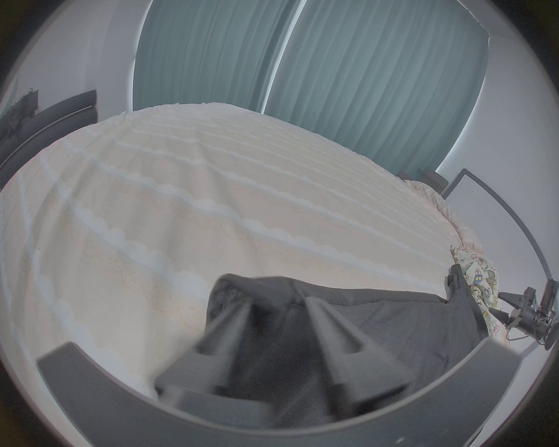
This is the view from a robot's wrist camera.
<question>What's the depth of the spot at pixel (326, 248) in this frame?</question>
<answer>Looks like 6.4 inches.</answer>
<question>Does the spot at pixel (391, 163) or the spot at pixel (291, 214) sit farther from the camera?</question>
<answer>The spot at pixel (391, 163) is farther.</answer>
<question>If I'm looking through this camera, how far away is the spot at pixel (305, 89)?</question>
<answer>Depth: 35.9 inches.</answer>
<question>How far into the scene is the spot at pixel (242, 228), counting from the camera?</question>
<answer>Roughly 5.6 inches from the viewpoint.</answer>
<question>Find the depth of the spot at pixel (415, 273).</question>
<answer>Looks like 7.2 inches.</answer>
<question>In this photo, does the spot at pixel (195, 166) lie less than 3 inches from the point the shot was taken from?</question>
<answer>Nope.</answer>
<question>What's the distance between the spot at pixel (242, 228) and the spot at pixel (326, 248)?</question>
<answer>Best guess: 3.6 inches.</answer>
